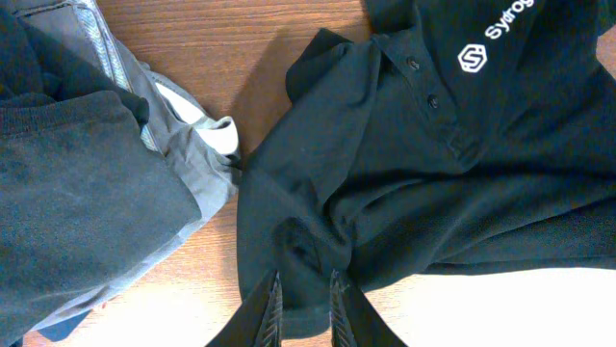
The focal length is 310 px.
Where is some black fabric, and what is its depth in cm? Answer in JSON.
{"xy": [97, 202], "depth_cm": 18.6}
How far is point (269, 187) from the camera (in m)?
0.25
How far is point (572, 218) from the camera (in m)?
0.27
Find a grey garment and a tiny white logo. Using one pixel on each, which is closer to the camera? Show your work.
Grey garment: pixel (69, 19), depth ≈ 21.8 cm
Tiny white logo: pixel (474, 56), depth ≈ 26.8 cm
Comparison: 21.8 < 26.8
Answer: grey garment
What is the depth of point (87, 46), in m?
0.22
